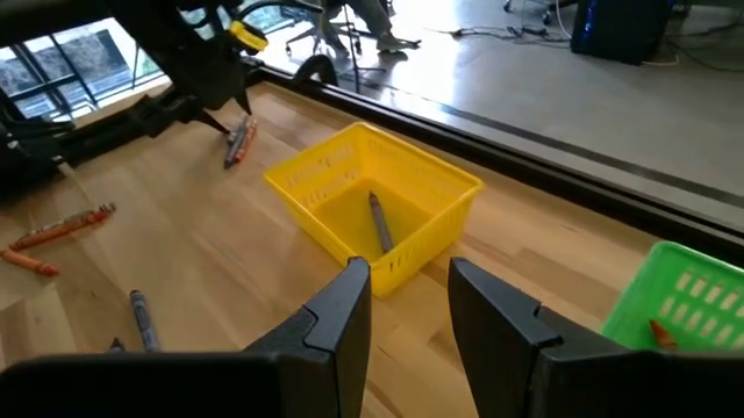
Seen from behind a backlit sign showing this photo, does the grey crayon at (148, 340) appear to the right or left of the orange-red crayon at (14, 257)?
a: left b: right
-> a
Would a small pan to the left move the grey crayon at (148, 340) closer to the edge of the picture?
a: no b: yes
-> a
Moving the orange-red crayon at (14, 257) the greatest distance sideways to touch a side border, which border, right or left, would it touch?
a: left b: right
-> b
